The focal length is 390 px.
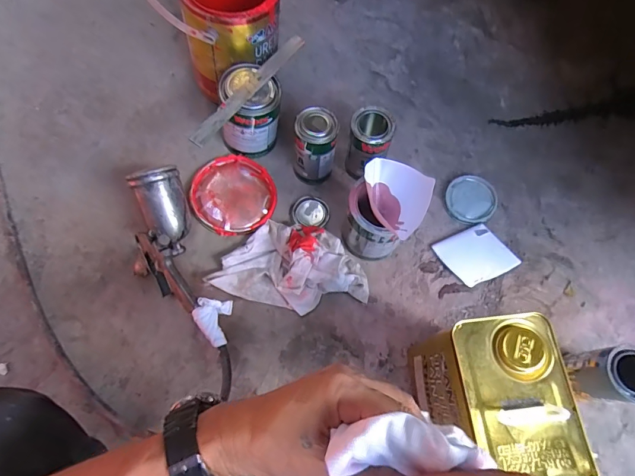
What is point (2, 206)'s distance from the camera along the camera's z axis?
0.703m

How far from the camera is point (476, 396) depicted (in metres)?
0.393

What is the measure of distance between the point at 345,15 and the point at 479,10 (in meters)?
0.298

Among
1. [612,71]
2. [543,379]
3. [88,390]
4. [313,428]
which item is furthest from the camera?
[612,71]

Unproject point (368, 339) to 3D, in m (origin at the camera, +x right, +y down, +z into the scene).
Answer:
(0.084, 0.165, 0.642)

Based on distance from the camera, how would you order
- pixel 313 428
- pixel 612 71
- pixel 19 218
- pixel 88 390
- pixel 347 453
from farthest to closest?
1. pixel 612 71
2. pixel 19 218
3. pixel 88 390
4. pixel 313 428
5. pixel 347 453

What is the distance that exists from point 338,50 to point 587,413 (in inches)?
31.56

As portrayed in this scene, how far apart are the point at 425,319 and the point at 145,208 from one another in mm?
490

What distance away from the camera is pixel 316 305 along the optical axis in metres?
0.656

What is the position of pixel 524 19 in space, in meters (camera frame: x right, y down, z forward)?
(0.452, -0.477, 0.858)

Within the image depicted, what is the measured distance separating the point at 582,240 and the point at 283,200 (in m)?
0.542

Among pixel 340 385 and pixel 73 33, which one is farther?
pixel 73 33

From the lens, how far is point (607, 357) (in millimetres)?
518

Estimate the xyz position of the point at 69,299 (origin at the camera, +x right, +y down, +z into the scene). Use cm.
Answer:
(-40.8, 10.1, 64.8)

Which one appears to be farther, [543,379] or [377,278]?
[377,278]

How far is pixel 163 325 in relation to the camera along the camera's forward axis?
64.1 cm

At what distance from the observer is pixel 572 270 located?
687mm

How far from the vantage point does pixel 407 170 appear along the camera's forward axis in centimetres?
57.4

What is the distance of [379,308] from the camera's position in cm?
66.6

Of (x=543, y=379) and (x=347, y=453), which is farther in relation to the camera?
(x=543, y=379)

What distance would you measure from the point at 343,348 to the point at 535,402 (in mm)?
306

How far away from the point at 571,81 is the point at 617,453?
2.271ft

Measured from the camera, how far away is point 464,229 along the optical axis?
71.0 centimetres
